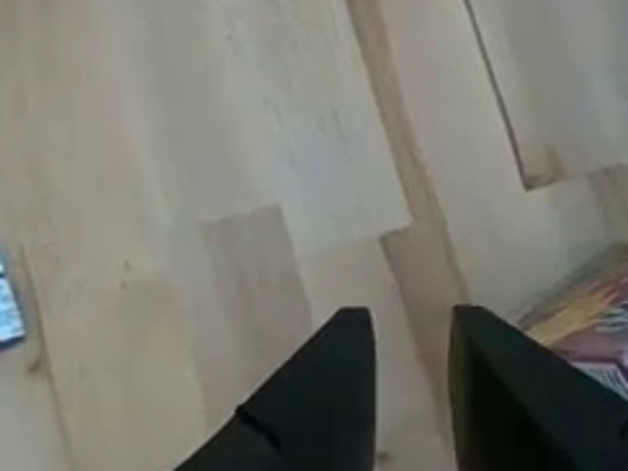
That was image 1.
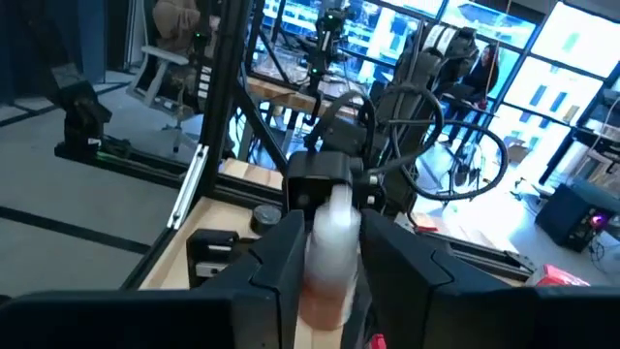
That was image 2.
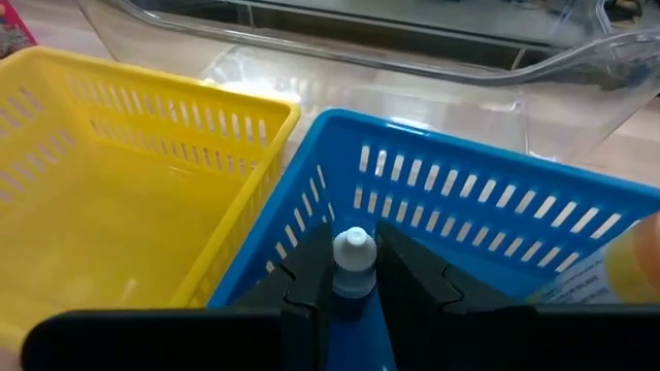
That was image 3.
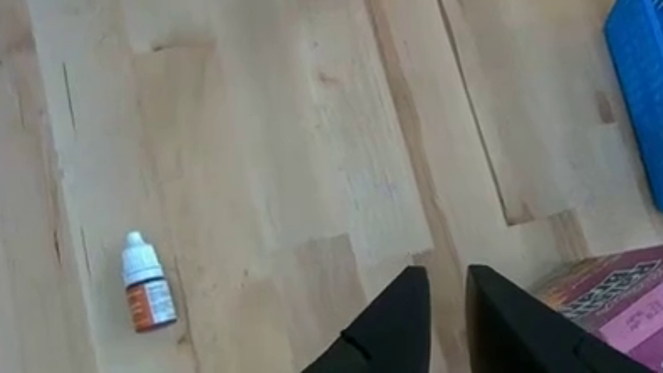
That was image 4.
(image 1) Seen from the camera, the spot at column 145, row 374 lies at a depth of 28.5cm.
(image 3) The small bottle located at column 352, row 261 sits 9.8cm from the camera.
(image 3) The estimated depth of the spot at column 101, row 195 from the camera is 18.2cm.
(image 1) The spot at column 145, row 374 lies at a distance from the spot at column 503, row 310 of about 12.6cm.
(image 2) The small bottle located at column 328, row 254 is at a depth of 9.5cm.
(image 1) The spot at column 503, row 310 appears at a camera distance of 29.8cm.
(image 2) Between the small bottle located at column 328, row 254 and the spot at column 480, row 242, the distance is 76.6cm.
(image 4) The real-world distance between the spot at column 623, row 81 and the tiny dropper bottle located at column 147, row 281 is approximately 28.7cm.
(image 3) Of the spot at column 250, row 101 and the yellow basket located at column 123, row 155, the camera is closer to the spot at column 250, row 101.
